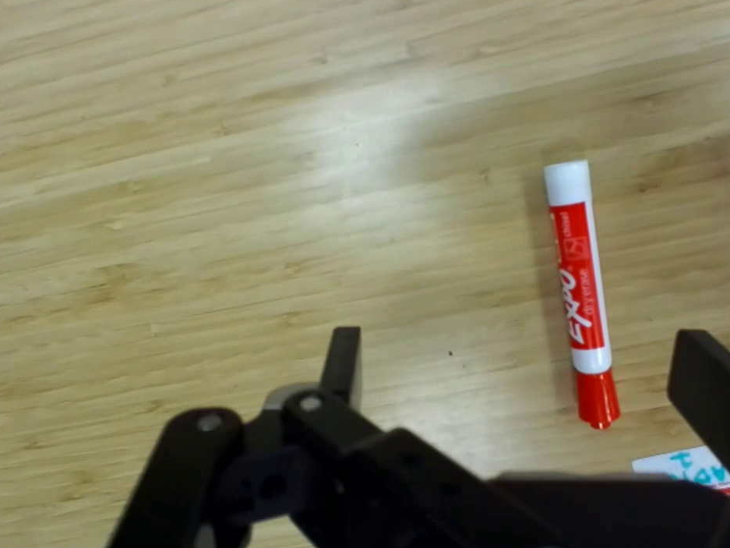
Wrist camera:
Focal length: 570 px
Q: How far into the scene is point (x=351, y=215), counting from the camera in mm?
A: 255 millimeters
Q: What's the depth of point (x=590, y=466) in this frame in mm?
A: 266 millimeters
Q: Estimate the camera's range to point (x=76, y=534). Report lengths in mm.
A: 316 millimeters
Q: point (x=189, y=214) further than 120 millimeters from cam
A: yep
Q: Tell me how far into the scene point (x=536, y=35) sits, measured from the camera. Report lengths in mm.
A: 226 millimeters
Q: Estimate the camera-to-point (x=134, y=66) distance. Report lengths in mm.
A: 256 millimeters
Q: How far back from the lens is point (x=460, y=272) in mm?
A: 254 millimeters
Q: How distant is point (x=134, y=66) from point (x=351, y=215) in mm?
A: 112 millimeters
